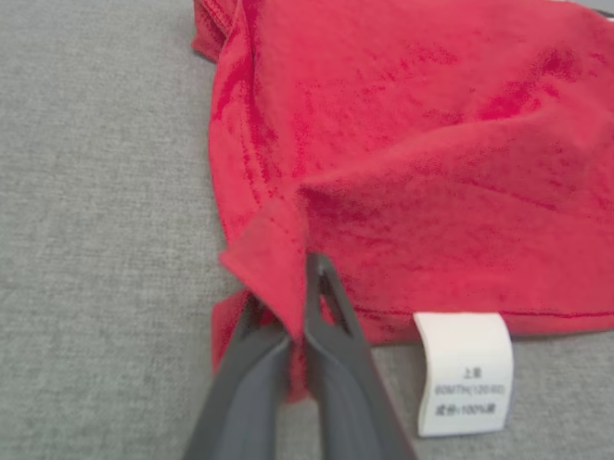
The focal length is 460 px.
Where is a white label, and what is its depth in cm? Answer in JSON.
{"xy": [467, 339], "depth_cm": 11.5}
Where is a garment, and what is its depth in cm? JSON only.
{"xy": [479, 137], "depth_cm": 13.7}
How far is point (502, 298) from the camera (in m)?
0.14
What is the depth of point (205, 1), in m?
0.20
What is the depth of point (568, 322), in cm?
14.3
